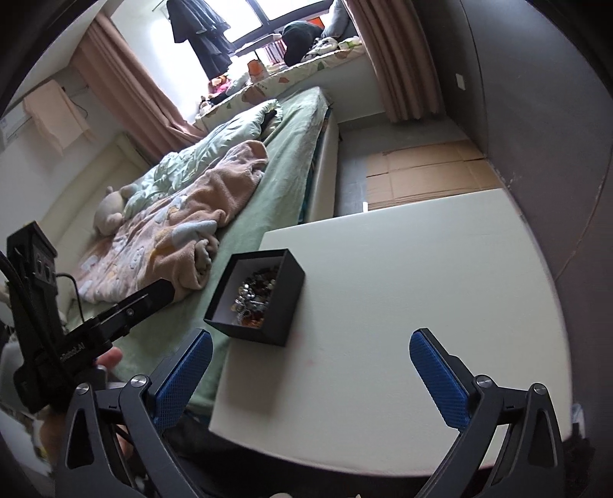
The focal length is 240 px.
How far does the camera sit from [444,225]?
290 mm

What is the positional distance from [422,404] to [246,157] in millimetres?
734

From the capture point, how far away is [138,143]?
1.658 m

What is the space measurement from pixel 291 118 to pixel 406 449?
3.800ft

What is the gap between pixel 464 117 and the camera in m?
0.962

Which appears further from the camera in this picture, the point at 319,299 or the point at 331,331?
the point at 319,299

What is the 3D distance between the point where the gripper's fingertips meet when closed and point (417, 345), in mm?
58

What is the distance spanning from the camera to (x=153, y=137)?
1602 millimetres

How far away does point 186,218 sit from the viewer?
19.75 inches

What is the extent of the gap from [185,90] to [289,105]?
1.381m

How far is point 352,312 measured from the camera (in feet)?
0.923

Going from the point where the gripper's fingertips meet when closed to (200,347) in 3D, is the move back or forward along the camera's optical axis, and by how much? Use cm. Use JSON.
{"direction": "back", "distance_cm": 3.2}

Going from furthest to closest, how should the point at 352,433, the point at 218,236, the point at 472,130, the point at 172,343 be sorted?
the point at 472,130
the point at 218,236
the point at 172,343
the point at 352,433

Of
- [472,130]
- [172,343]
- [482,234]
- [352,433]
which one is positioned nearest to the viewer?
[352,433]

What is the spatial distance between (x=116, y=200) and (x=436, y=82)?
2273mm

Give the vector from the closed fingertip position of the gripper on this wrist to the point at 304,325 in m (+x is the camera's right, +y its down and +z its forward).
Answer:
(-0.009, 0.043, 0.169)

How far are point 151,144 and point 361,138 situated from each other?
193.9 centimetres

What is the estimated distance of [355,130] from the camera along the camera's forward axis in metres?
1.571

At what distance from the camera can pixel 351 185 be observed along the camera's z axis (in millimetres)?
1181

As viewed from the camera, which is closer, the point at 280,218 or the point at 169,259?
the point at 169,259

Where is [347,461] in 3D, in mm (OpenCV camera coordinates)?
(37, 197, 173)

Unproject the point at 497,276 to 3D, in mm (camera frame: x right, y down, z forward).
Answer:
(221, 14, 215)

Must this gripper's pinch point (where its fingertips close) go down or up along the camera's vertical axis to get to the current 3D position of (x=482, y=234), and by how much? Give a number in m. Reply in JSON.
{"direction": "up", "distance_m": 0.075}

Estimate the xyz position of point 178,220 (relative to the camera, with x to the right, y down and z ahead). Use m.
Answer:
(-0.331, -0.110, 0.523)

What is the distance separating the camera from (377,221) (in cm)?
35.0

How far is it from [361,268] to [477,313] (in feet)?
0.535

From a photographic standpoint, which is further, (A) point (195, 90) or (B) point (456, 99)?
(A) point (195, 90)
